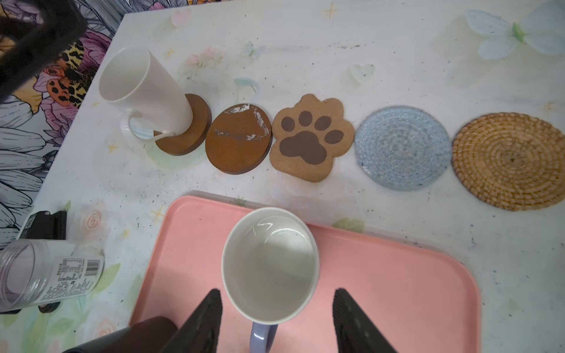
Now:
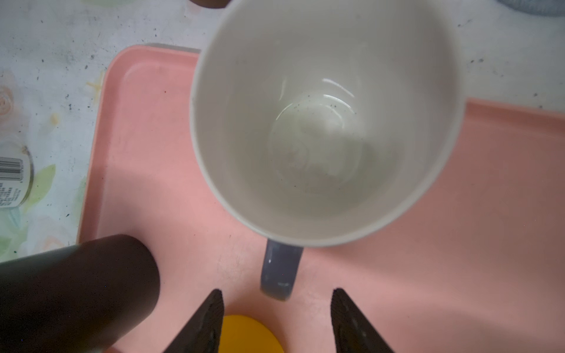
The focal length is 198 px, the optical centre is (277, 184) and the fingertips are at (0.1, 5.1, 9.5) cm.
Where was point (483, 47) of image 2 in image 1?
[372, 204]
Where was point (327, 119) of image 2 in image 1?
[289, 240]
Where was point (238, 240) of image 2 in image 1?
[240, 320]
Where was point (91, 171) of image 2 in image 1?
[147, 270]
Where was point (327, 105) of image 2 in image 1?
[289, 233]
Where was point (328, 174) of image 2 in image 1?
[295, 275]
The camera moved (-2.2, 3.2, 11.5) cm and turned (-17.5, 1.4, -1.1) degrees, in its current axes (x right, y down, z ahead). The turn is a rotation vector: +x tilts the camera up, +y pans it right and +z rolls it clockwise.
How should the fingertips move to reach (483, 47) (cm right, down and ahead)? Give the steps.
Match in image 1: (372, 204)
Lens distortion: small
With the camera's turn undone = (372, 204) rotated by (17.5, -1.4, 1.1) degrees = (368, 145)
Disparity in x = 368 - 483 = -115 px
Pixels from centre = 368 - 277 = 91 px
Depth = (focal length * move right - pixels from centre * move ahead) / disparity = (198 * (-2.2) - 91 * 11.5) / (-115) = (-435.6 - 1046.5) / (-115) = -1482.1 / (-115) = 12.9 cm
Right of the camera ~ 13.4 cm
Down from the camera ~ -8.3 cm
Offset = (right, down, depth) - fingertips = (13.4, -8.3, 12.9) - (0.1, 5.1, 9.5) = (13.3, -13.4, 3.4) cm
Is that point where the fingertips would close? no
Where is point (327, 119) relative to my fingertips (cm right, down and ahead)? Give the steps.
Match in image 1: (289, 240)
Lens distortion: small, but non-square pixels can throw off triangulation
Depth ~ 13.9 cm
Right of the camera ~ 3.6 cm
Down from the camera ~ -4.2 cm
Offset = (right, down, depth) - fingertips = (3.6, -4.2, 13.9) - (0.1, 5.1, 9.5) = (3.5, -9.3, 4.4) cm
Is that point where the fingertips would close? no
